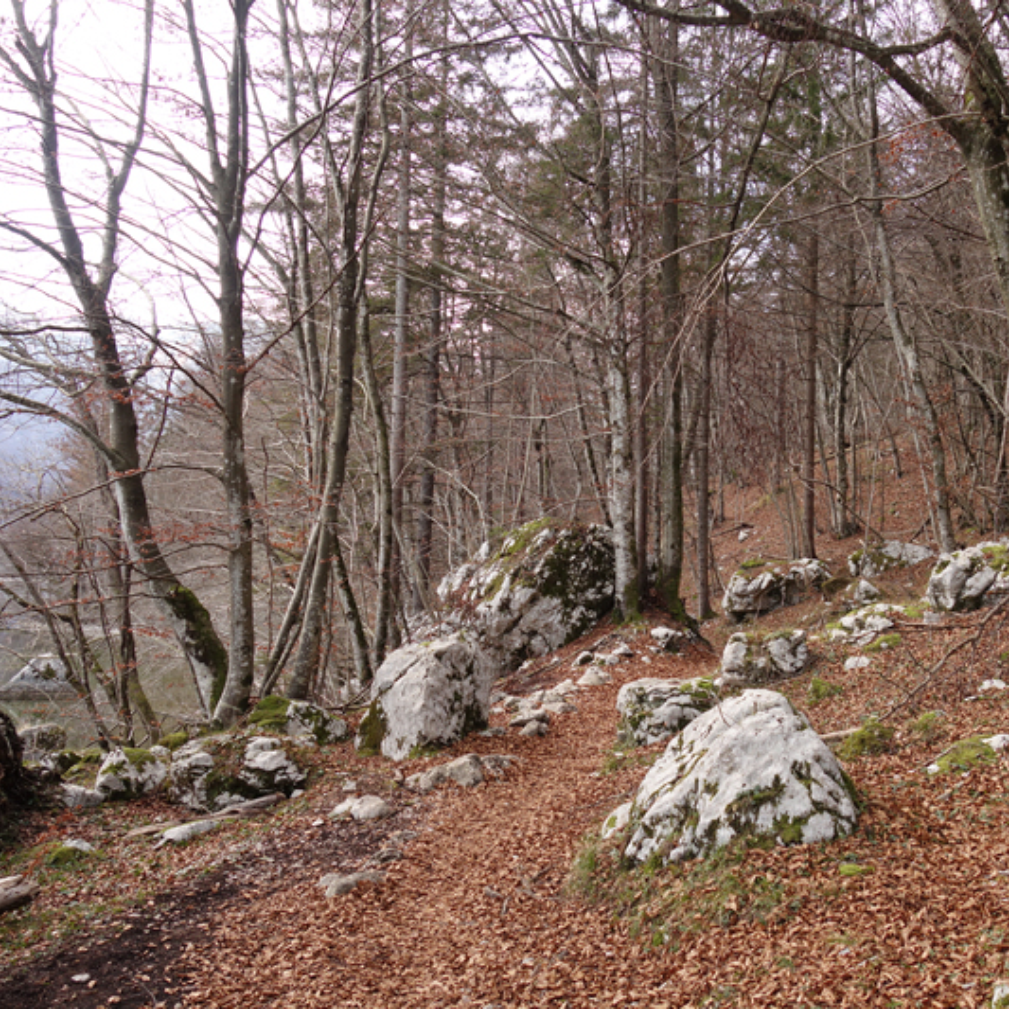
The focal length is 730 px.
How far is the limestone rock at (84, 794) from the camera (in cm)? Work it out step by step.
Endpoints: (59, 786), (105, 798)
True size ≈ 36.9 cm
Apparent size = √((105 − 59)² + (798 − 786)²) = 48 px
Depth = focal length × true size ÷ apparent size = 730 × 36.9 ÷ 48 = 561.2 cm
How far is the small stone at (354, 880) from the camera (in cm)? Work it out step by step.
Endpoints: (324, 889), (384, 874)
True size ≈ 37.2 cm
Apparent size = √((384 − 324)² + (889 − 874)²) = 62 px
Depth = focal length × true size ÷ apparent size = 730 × 37.2 ÷ 62 = 438.0 cm
